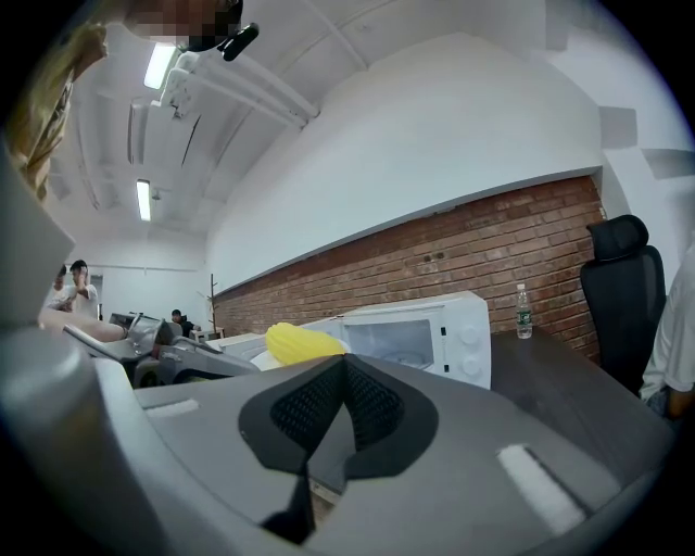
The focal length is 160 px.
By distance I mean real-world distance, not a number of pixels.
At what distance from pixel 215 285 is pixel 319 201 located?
2.935m

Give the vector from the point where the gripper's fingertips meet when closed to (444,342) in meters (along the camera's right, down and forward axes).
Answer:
(0.254, 0.121, 0.261)

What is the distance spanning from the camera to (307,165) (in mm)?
1200

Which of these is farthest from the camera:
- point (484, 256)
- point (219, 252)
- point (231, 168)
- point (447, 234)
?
point (219, 252)

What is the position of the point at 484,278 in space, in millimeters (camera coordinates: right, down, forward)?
(670, 18, 670)

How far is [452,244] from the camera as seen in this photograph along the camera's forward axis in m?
0.761

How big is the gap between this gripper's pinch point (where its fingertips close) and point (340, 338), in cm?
45.2

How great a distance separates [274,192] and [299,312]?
1202 millimetres

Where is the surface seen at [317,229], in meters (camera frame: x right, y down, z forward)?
(-0.213, -0.315, 1.110)

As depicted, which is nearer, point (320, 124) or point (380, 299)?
point (380, 299)

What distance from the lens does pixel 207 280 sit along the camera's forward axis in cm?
313.2

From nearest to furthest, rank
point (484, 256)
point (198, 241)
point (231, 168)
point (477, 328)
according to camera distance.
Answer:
point (477, 328)
point (484, 256)
point (231, 168)
point (198, 241)

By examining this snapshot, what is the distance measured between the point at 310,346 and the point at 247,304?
7.624 ft

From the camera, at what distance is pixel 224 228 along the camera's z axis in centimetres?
243.8

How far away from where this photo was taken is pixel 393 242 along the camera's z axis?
3.087ft

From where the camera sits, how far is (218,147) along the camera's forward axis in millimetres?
1511

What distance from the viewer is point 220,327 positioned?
294.6 centimetres

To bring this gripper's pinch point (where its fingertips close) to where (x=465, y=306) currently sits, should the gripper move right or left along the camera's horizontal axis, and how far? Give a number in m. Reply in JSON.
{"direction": "right", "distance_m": 0.271}

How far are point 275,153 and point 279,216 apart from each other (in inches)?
35.98

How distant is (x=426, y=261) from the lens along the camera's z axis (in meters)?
0.838

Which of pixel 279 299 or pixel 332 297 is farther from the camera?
pixel 279 299

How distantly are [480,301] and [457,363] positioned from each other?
0.159 metres

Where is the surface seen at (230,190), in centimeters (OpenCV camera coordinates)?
(-205.1, -147.4, 232.6)

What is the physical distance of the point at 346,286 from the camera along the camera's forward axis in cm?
112.5

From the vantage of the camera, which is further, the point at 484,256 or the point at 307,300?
the point at 307,300

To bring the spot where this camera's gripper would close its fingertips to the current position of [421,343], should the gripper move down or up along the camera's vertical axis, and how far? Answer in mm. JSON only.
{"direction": "down", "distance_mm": 210}

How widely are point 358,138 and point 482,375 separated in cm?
134.9
